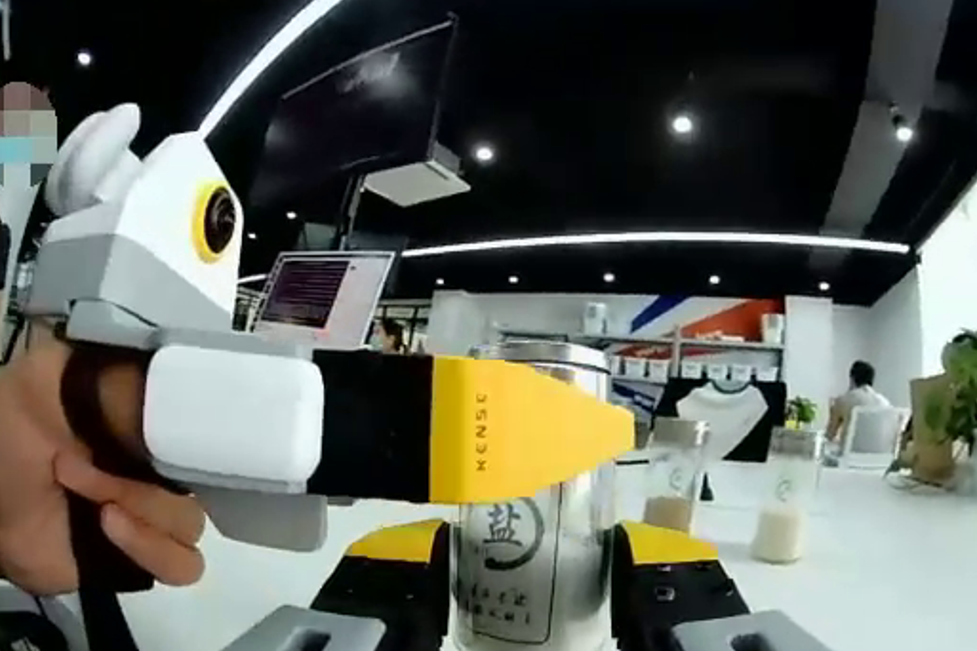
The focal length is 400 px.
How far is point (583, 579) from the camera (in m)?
0.090
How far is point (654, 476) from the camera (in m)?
0.336
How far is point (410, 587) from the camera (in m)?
0.072
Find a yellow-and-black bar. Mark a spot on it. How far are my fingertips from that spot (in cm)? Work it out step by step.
Where the fingertips would meet: pixel (563, 508), depth ~ 12.8 cm
Yellow-and-black bar: pixel (423, 429), depth ~ 6.5 cm
Forward = object depth - fingertip depth = 6.5 - 12.8 = -6.3 cm
Right of the fingertips ~ -2.9 cm
Down from the fingertips ~ -4.1 cm
Total distance = sqrt(forward**2 + right**2 + down**2) = sqrt((-6.3)**2 + (-2.9)**2 + (-4.1)**2) = 8.1 cm
